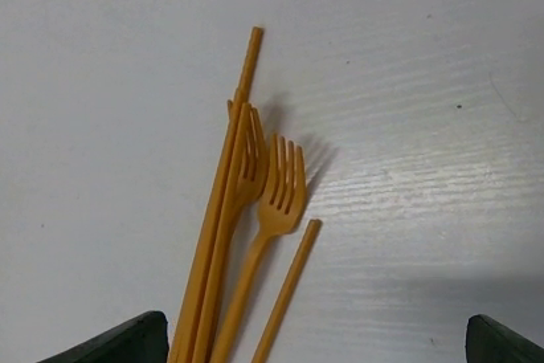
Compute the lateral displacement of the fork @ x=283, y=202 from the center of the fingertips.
Left by 1.8 cm.

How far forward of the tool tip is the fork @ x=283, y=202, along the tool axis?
9.4 cm.

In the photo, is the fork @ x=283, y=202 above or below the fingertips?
Above.

